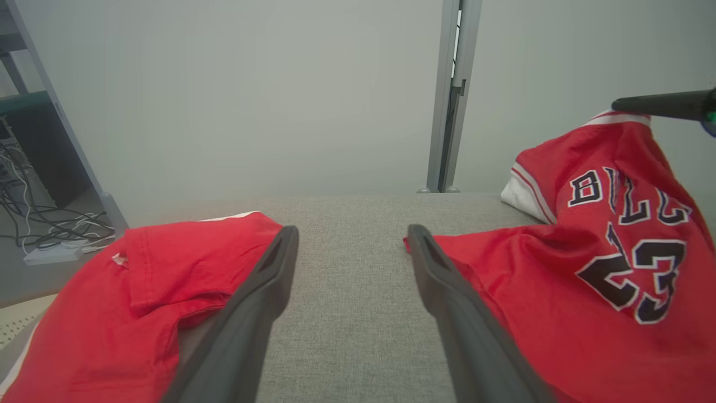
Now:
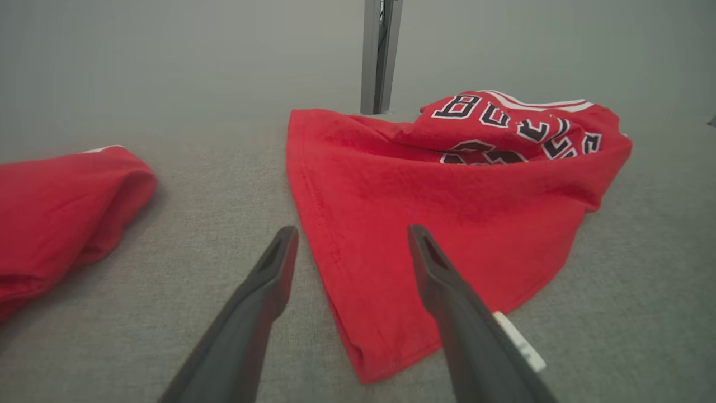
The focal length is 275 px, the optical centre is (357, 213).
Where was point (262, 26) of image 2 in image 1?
[351, 120]
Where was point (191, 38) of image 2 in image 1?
[297, 129]
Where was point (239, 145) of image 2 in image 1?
[340, 214]
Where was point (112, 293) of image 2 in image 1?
hidden
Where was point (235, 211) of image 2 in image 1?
[345, 264]
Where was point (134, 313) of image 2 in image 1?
[284, 329]
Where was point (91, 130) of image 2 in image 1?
[211, 192]
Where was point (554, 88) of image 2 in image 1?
hidden
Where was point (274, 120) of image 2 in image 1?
[364, 195]
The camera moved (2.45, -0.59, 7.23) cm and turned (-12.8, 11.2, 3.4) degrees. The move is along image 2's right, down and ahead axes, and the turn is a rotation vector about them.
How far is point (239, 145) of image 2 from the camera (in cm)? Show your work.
Same point in image 1: (340, 214)
Lens distortion: small
Corrected for the turn = (340, 214) rotated by (12.8, -11.2, -3.4) degrees = (282, 153)
Disparity in x = 282 - 239 = 43 px
Pixels from centre = 282 - 357 = -75 px
Depth = (focal length × move right - pixels from centre × move ahead) / disparity = (275 × 2.45 - (-75) × 7.23) / 43 = (673.75 - (-542.25)) / 43 = 1216 / 43 = 28.3 cm
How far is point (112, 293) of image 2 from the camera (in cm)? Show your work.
Same point in image 1: hidden, so can't triangulate
Depth ≈ 15.0 cm
